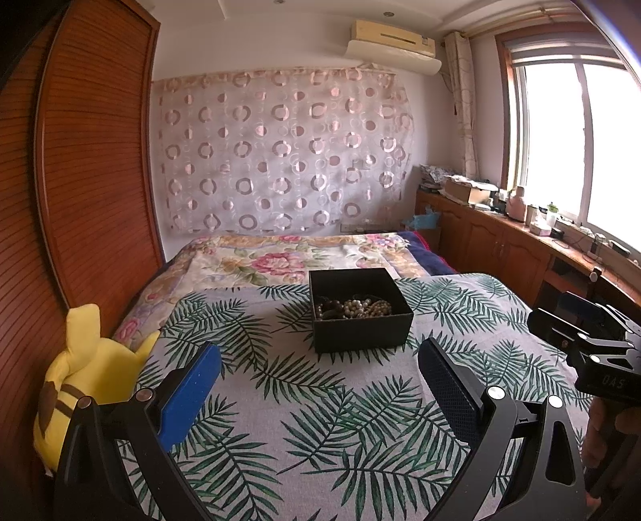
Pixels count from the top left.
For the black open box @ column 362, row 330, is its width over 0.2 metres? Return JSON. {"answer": false}
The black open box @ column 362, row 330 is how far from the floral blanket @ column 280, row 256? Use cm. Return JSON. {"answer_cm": 102.9}
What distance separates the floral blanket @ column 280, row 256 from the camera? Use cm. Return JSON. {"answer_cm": 128.0}
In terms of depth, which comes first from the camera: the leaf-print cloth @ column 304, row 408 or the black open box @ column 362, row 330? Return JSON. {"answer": "leaf-print cloth"}
